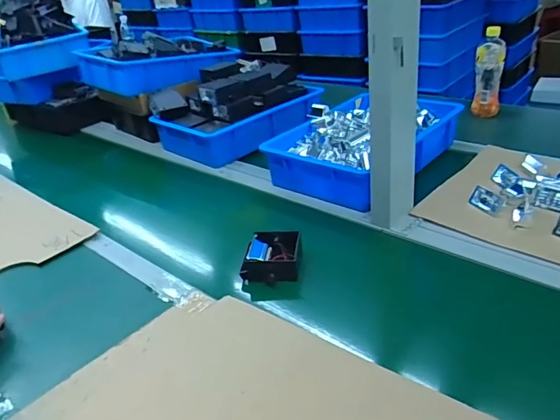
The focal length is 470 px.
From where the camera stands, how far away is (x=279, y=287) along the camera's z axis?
2.444 ft

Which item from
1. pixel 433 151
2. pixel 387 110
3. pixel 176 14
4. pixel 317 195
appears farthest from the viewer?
pixel 176 14

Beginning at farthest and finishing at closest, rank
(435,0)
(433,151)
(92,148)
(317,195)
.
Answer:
(92,148) → (435,0) → (433,151) → (317,195)

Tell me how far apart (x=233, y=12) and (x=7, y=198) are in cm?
114.0

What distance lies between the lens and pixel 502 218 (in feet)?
2.686

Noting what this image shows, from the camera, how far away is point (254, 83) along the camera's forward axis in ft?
3.863

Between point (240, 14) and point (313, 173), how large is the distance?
3.716ft

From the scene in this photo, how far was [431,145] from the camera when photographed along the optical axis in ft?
3.364

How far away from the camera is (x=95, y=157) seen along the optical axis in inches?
62.42

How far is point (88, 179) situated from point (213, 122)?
63.6 cm

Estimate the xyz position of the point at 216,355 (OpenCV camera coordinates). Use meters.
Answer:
(-0.084, 0.190, 0.618)

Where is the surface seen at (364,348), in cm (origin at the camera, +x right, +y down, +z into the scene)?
(20.1, 32.7, 111.3)

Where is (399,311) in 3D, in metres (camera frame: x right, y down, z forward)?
(0.271, 0.229, 1.064)

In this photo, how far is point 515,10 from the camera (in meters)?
1.637

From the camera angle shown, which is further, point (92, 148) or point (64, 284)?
point (92, 148)

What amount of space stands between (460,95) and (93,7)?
6.486 feet

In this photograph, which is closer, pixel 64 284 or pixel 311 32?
pixel 64 284

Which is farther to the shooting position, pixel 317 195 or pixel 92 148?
pixel 92 148

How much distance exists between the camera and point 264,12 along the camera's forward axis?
1753 millimetres

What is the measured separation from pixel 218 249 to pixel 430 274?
2.105 ft

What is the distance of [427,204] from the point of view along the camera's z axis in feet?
2.833

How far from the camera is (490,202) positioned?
2.839 ft

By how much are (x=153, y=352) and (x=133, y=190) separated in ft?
3.302
